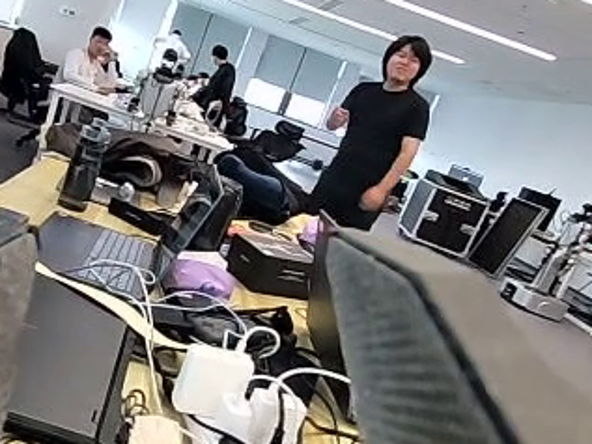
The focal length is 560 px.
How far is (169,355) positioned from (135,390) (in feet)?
0.388

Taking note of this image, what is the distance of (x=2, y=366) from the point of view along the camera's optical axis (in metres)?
0.080

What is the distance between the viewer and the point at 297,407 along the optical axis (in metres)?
0.641

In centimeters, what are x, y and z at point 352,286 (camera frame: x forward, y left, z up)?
(9.2, -0.8, -1.0)

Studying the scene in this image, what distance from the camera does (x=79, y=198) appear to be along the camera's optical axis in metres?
1.288

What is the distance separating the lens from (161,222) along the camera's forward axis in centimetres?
139.5

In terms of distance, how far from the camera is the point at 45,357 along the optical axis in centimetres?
62.9

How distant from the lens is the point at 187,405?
63.6 centimetres

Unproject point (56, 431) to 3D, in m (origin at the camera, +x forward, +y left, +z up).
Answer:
(0.522, 0.234, -0.208)

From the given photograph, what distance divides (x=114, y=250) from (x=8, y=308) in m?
1.102

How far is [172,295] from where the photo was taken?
0.990 metres

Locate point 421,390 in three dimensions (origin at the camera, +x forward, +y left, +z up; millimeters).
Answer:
(72, -15, -20)

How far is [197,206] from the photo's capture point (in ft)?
3.735

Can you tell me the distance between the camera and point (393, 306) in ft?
0.261
